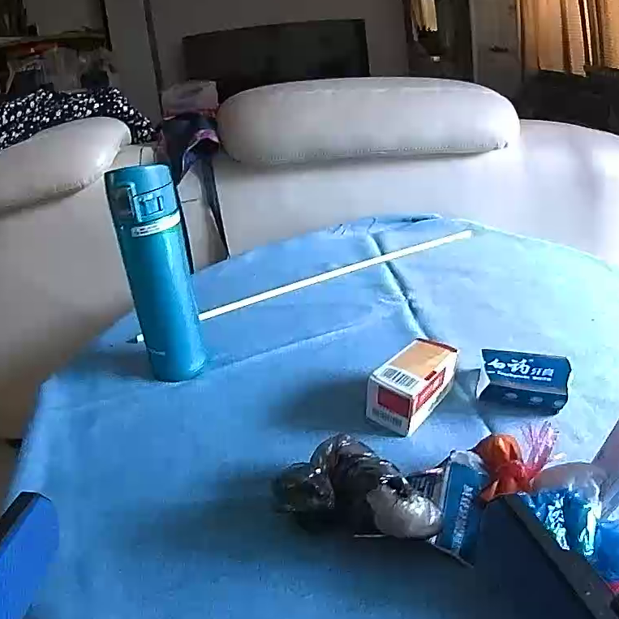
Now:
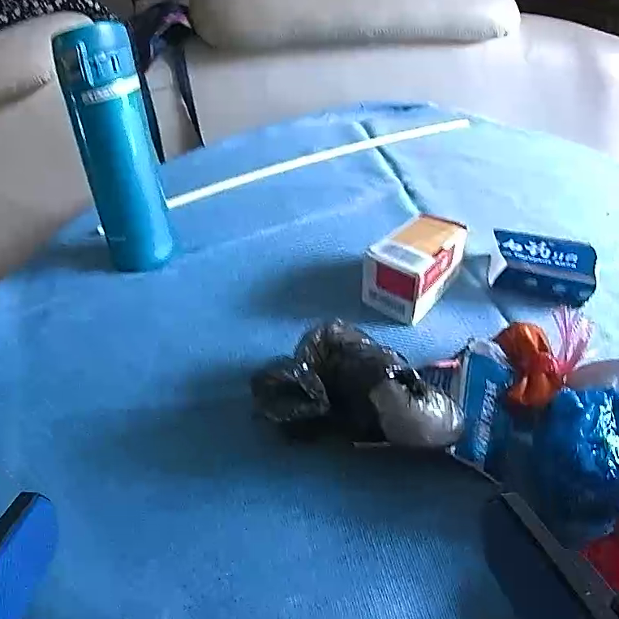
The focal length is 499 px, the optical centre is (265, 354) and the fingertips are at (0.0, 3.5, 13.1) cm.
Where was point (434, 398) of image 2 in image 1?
[416, 500]
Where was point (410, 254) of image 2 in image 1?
[406, 377]
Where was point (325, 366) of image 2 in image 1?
[334, 472]
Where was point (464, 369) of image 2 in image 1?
[446, 476]
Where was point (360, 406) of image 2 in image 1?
[359, 505]
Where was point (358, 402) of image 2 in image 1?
[358, 502]
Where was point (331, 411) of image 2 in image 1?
[336, 506]
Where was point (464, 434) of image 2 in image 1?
[442, 528]
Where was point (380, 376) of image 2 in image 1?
[375, 482]
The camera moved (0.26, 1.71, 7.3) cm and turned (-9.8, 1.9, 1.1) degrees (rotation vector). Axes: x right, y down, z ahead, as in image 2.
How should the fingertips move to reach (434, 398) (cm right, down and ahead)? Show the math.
Same point in image 1: (416, 500)
Lens distortion: too large to triangulate
Estimated depth ≈ 22.1 cm
Right of the camera ≈ 7.8 cm
Down from the camera ≈ 2.1 cm
Offset = (right, down, depth) - fingertips = (7.8, 2.1, 22.1) - (0.0, 3.5, 13.1) = (7.8, -1.4, 9.0) cm
Between the fingers? no
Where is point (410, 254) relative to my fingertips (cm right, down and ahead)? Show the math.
Same point in image 1: (406, 377)
Lens distortion: too large to triangulate
Estimated depth ≈ 33.8 cm
Right of the camera ≈ 10.3 cm
Down from the camera ≈ -7.1 cm
Offset = (right, down, depth) - fingertips = (10.3, -7.1, 33.8) - (0.0, 3.5, 13.1) = (10.3, -10.6, 20.7) cm
Between the fingers? no
